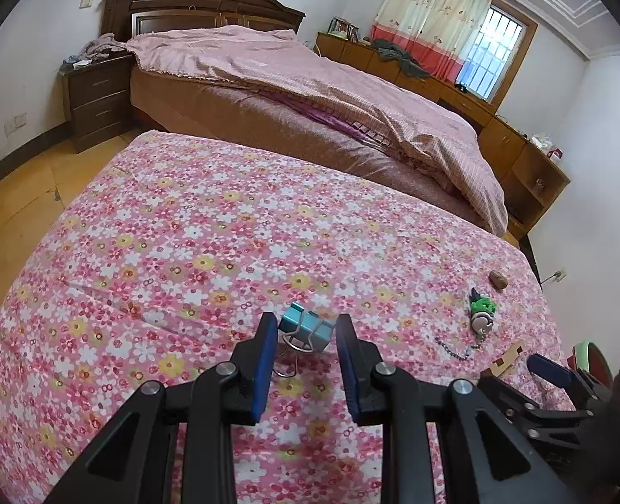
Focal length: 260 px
What is the depth value of the teal binder clip at (307,326)? Roughly is fine. Write numbers in words.
twelve centimetres
Length of the straight line joining the teal binder clip at (307,326) and the surface at (502,318)? Roughly is fine. Write numbers in words.
twenty-one centimetres
Which is closer to the camera if you compare the surface at (502,318) and the surface at (185,233)?
the surface at (185,233)
In the actual world, the surface at (138,302) is how far from the surface at (300,175)? Roughly is fine. Write numbers in words.
eighteen centimetres
Checking: how far is the surface at (238,54) from my camera right now? Roughly is fine. Write numbers in words.
ninety-nine centimetres
Measure how far the surface at (404,77) and the surface at (516,160) are from each other. Roughly is fine. Write numbers in words.
one hundred forty-nine centimetres
What distance is the surface at (404,77) from the camera at? Roughly is fine. Write numbers in words.
two hundred twenty-four centimetres
distance from camera to the surface at (138,302)? Roughly is fine. Write numbers in words.
twelve centimetres
